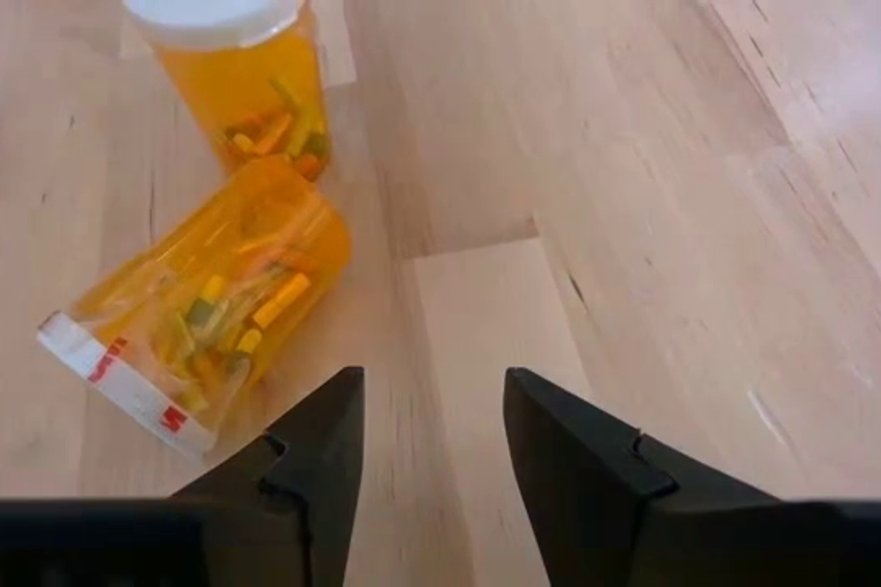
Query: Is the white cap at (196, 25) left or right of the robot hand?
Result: left
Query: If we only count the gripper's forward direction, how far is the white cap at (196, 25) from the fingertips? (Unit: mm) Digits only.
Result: 34
